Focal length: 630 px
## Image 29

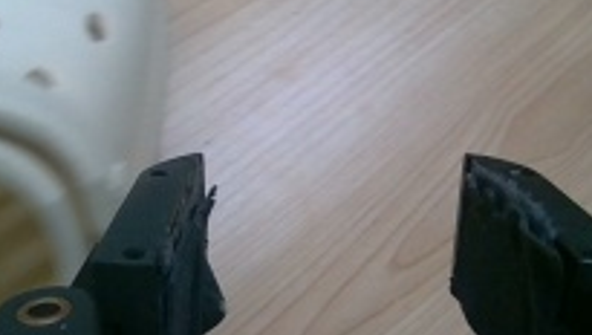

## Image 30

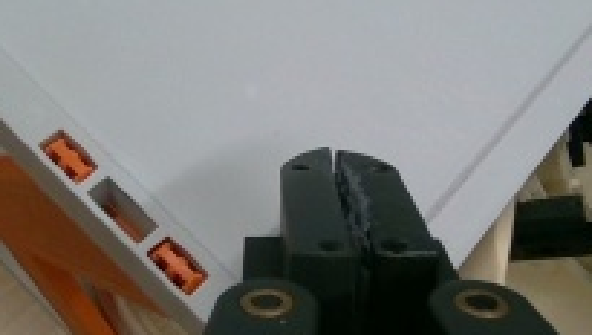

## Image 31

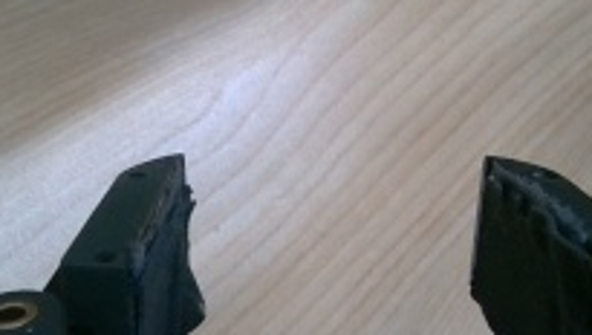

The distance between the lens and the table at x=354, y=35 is 8.1 inches.
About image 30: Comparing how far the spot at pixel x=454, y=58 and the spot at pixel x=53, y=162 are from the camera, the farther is the spot at pixel x=454, y=58.
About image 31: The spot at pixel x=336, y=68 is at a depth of 7.8 inches.
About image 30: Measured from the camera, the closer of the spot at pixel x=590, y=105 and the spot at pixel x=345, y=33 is the spot at pixel x=345, y=33.
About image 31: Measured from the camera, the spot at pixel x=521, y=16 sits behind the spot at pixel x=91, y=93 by 2.9 inches.
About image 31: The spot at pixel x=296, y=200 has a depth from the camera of 6.9 inches.
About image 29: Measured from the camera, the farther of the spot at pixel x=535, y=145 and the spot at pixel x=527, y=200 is the spot at pixel x=535, y=145.
